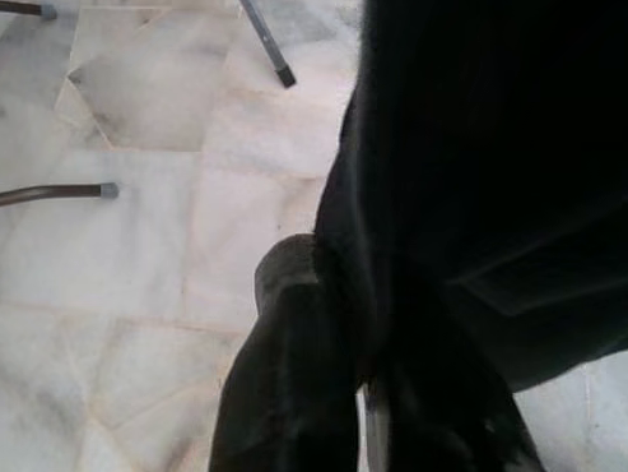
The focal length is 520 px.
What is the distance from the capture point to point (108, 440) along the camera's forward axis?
74.7cm

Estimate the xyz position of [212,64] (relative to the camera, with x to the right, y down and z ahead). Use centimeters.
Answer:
(-18.3, -30.7, 90.6)

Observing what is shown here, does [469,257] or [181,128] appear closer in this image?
[469,257]

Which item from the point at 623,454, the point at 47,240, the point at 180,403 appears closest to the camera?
the point at 623,454

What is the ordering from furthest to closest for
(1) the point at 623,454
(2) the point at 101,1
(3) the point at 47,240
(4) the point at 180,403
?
1. (2) the point at 101,1
2. (3) the point at 47,240
3. (4) the point at 180,403
4. (1) the point at 623,454

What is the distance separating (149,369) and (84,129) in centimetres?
44.5

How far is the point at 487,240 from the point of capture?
89mm

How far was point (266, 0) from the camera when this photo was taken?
93.5 cm

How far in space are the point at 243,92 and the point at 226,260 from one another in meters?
0.297

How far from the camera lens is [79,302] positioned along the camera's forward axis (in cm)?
81.6

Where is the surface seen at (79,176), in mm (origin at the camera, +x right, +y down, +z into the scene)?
(-407, -103, 877)

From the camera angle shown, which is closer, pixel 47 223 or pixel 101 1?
pixel 47 223

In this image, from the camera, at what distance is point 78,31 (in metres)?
0.983

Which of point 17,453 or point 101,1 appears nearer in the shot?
point 17,453

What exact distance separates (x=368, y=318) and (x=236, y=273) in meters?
0.734

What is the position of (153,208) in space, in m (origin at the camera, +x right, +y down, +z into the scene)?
(-0.265, -0.045, 0.841)

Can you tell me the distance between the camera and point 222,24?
93.1 centimetres

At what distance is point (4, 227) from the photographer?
875 mm

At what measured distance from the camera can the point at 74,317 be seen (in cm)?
81.1

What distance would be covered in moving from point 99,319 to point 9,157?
0.366 meters

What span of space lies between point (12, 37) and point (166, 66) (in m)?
0.366

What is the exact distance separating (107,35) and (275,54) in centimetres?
37.4

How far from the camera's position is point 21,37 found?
100.2 centimetres
